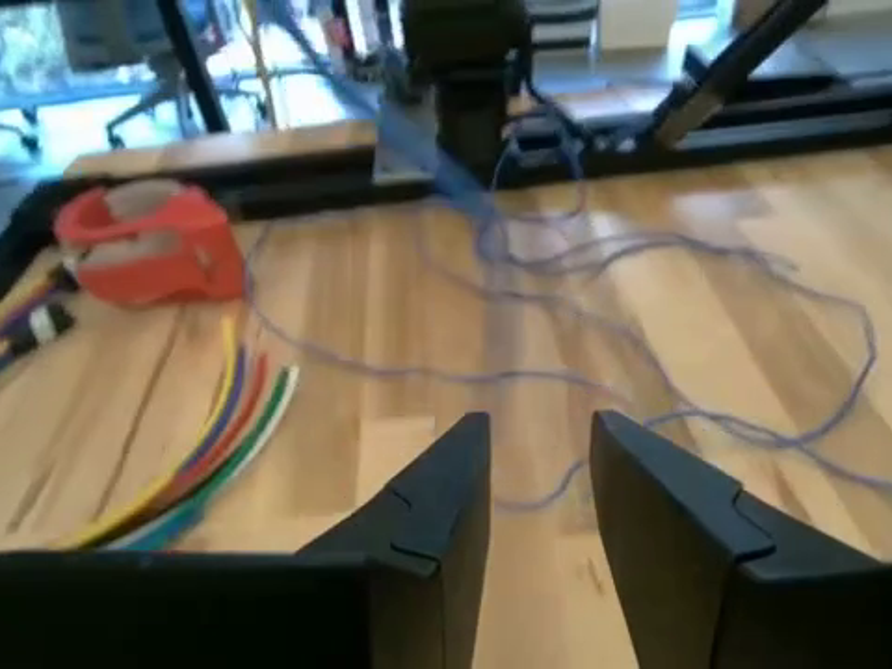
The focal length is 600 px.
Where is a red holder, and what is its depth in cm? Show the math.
Location: (190, 270)
Opposite edges: (68, 248), (235, 244)
Span in the image = √((235 − 68)² + (248 − 244)²) = 167 px
Real span ≈ 11.3 cm
Distance from the camera = focal length × real span ÷ span in the image = 600 × 11.3 ÷ 167 = 40.6 cm
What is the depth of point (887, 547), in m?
0.257
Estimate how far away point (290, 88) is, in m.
3.109
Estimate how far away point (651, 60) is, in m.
2.770
